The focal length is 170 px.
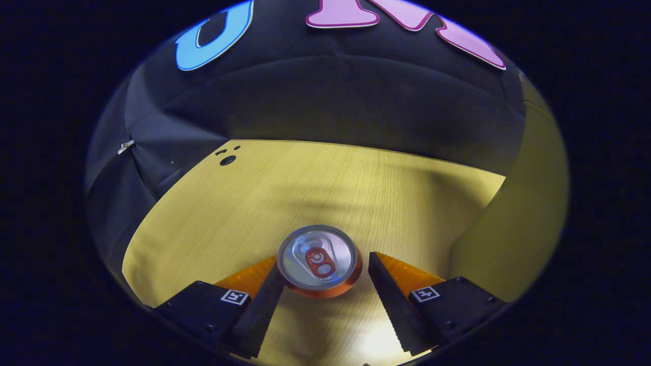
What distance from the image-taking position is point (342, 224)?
23.2 cm

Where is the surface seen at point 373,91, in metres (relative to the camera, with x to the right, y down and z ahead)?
(0.083, -0.192, 0.234)

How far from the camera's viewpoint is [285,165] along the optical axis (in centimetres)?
35.5

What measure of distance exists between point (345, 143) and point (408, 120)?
0.169 m

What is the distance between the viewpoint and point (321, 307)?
143 mm

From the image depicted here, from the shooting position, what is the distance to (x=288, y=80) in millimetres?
246

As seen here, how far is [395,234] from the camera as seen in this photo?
20.8 centimetres

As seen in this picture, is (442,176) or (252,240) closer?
(252,240)

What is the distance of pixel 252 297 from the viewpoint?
6.9cm

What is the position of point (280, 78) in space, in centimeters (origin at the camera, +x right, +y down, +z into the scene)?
(-8.8, -24.3, 24.3)

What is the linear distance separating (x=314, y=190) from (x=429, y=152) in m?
0.282

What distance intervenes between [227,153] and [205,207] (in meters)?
0.247

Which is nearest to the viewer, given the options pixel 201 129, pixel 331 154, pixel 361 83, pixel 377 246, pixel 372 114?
pixel 377 246

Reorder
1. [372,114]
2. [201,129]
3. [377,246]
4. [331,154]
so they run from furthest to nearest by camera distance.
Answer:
1. [201,129]
2. [331,154]
3. [372,114]
4. [377,246]

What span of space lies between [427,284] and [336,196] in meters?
0.213

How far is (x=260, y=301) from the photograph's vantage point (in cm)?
6.7

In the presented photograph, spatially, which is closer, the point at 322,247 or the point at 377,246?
the point at 322,247

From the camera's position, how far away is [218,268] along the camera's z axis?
17.6 centimetres

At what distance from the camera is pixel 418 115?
245 mm

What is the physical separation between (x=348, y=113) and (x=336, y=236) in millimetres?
283

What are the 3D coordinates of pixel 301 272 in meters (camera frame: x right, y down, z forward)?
(-0.016, 0.062, 0.093)

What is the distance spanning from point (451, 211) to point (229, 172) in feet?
1.615

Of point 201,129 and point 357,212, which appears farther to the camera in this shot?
point 201,129
